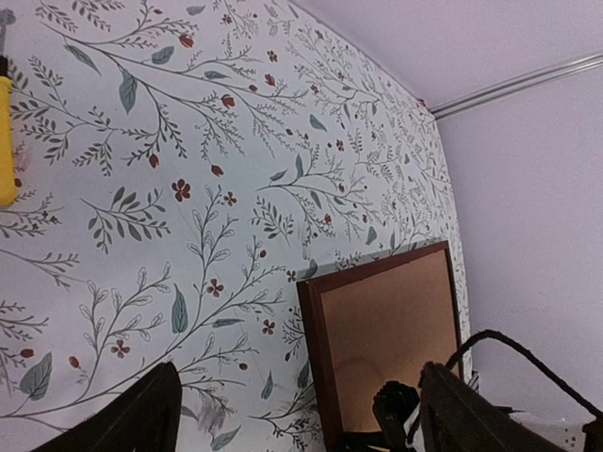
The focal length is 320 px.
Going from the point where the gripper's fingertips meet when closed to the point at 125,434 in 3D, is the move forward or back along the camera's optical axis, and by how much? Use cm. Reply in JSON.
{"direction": "back", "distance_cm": 3.3}

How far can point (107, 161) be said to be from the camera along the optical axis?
0.637 feet

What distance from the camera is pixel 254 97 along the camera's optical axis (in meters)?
0.312

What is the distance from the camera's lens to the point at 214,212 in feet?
0.825

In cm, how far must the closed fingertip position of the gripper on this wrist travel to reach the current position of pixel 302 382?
21.3

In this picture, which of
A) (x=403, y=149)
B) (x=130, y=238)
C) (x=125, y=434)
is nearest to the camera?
(x=125, y=434)

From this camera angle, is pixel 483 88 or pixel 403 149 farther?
pixel 483 88

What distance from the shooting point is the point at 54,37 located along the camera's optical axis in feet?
0.548

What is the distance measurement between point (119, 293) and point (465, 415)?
7.88 inches

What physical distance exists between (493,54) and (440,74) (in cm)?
14.2

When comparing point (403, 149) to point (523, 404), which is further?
point (523, 404)

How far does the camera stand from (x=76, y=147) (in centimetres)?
17.8

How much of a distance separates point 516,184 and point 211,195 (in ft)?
2.496

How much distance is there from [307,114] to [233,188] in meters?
0.156

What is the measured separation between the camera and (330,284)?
1.036 ft

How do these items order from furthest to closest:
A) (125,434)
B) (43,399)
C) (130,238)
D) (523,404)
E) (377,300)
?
1. (523,404)
2. (377,300)
3. (130,238)
4. (43,399)
5. (125,434)

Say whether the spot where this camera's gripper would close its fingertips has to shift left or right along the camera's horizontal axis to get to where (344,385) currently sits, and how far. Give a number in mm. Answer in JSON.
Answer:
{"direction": "right", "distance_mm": 48}

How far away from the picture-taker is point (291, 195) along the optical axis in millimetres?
320

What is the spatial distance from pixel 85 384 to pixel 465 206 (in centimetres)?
86.0

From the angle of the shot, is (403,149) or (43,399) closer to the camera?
(43,399)

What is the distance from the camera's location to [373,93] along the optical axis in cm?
52.5

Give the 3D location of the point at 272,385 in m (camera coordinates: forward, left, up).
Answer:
(0.256, 0.023, -0.143)

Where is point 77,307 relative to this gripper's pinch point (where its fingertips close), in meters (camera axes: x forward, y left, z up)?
(0.068, 0.137, -0.001)

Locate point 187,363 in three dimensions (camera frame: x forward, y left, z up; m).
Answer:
(0.207, 0.080, -0.103)

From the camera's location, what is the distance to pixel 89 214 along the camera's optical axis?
0.180 meters

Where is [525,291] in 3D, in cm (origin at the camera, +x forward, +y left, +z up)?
(65.1, -56.3, -17.4)

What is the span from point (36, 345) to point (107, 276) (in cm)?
6.7
